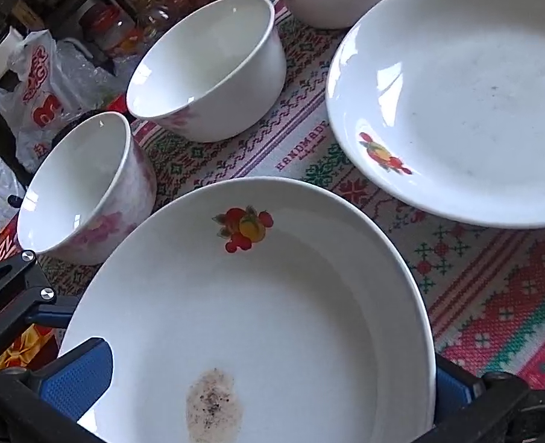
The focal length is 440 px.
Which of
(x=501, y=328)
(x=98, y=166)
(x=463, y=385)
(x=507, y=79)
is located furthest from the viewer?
(x=98, y=166)

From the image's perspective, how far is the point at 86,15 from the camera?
4.524 ft

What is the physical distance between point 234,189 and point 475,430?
4.87 inches

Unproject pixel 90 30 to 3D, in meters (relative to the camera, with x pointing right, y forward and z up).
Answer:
(-0.609, 1.338, 0.653)

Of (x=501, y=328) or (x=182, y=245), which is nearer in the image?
(x=501, y=328)

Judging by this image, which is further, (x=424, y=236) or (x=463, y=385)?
(x=424, y=236)

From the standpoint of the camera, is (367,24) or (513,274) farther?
(367,24)

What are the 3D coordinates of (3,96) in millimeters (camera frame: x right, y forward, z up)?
(-763, 1086, 367)

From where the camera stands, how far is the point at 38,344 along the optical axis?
1.530 feet

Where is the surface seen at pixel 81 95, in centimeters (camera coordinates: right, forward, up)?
(-52.6, 113.9, 35.6)

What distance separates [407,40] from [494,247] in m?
0.133

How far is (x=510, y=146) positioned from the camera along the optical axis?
0.193 metres

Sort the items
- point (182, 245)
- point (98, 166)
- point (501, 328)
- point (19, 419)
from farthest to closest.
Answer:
point (98, 166), point (182, 245), point (501, 328), point (19, 419)

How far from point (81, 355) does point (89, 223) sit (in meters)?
0.138

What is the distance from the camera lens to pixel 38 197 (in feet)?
0.968

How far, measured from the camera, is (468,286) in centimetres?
17.3

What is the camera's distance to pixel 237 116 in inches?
10.21

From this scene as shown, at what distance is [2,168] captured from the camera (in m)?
0.772

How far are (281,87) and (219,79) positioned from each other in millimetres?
61

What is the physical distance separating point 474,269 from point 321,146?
113mm

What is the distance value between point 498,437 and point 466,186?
14.4 cm

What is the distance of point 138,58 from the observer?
1.209 metres

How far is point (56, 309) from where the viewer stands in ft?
0.685
